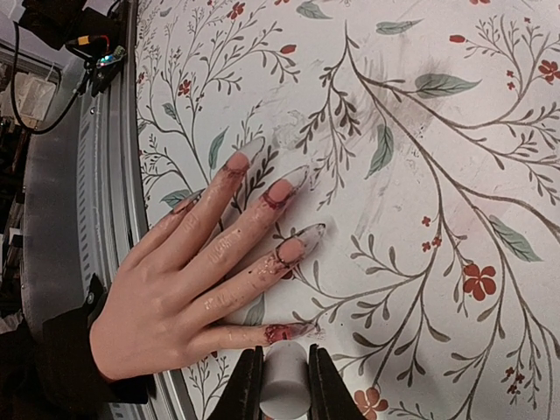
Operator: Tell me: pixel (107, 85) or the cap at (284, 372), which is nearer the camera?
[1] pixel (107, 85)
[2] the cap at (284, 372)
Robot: [2] the cap at (284, 372)
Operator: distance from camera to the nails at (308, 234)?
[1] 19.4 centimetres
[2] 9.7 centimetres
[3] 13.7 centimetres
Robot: [3] 13.7 centimetres
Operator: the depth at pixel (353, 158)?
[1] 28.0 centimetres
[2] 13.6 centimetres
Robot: [2] 13.6 centimetres
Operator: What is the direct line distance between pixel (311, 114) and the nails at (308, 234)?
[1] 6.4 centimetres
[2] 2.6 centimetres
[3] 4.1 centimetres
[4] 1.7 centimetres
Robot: [1] 6.4 centimetres
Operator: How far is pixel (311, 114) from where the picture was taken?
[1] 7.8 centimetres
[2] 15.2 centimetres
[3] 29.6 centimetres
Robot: [2] 15.2 centimetres
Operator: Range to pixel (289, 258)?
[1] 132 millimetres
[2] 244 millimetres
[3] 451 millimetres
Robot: [1] 132 millimetres
